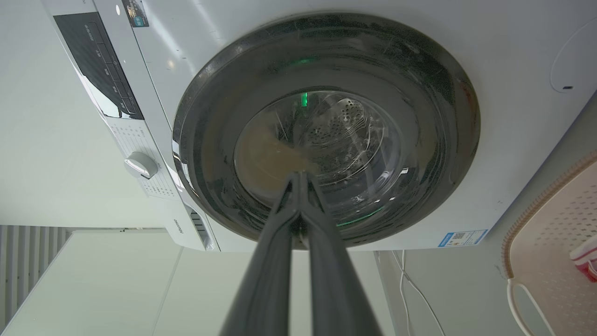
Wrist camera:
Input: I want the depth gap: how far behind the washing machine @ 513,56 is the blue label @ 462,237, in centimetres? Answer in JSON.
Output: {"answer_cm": 25.9}
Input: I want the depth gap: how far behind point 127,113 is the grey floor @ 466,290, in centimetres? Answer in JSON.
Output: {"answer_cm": 32.5}
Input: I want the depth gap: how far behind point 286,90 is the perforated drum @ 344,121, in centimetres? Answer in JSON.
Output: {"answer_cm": 9.2}
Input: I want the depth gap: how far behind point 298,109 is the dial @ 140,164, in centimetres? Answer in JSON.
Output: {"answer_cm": 7.0}
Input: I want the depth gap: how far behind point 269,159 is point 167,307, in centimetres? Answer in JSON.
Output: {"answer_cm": 80.1}
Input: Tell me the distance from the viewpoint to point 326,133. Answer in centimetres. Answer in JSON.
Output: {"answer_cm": 42.3}
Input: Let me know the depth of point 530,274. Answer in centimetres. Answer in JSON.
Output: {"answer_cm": 39.3}
